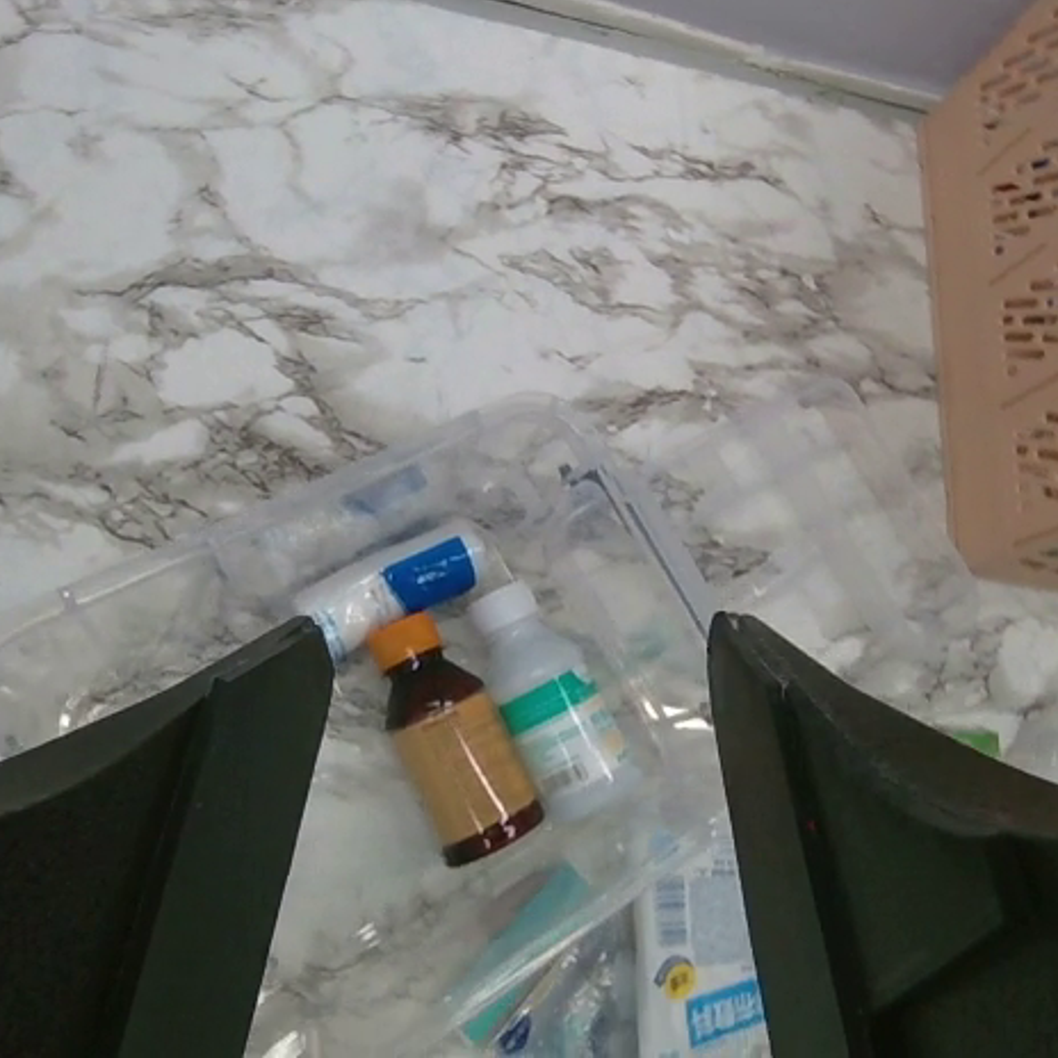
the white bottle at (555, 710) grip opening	3.9 cm.
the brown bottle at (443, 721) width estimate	4.2 cm.
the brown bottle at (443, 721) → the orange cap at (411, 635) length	3.8 cm.
